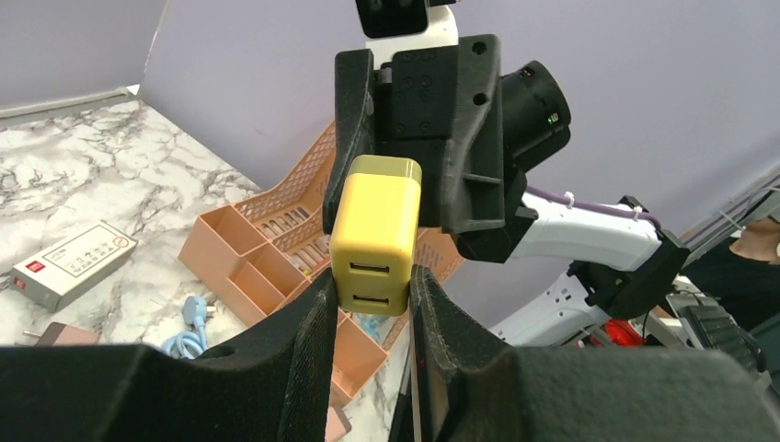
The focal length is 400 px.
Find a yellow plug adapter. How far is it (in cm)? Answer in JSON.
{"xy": [374, 227], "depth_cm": 12.5}
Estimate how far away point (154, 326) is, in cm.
49.0
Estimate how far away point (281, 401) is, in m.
0.066
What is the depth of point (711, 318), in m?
0.709
